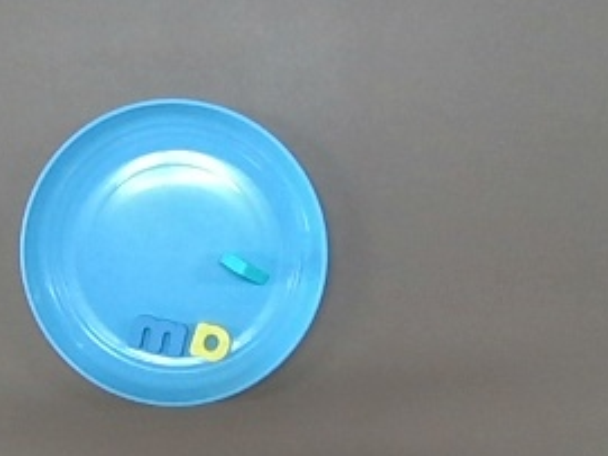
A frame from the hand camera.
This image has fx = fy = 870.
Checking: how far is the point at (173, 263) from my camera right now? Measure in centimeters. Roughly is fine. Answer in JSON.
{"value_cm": 57}
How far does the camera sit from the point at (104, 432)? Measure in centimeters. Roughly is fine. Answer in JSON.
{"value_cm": 58}
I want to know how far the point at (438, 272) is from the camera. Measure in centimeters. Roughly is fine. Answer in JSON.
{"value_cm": 59}
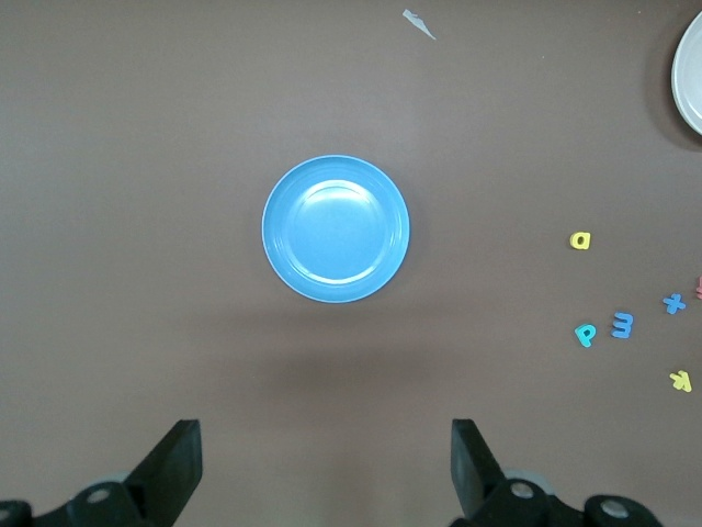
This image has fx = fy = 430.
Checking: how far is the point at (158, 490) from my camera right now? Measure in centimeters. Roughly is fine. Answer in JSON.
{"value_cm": 12}
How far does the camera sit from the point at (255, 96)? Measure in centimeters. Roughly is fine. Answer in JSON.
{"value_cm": 56}
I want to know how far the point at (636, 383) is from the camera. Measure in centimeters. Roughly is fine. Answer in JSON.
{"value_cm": 63}
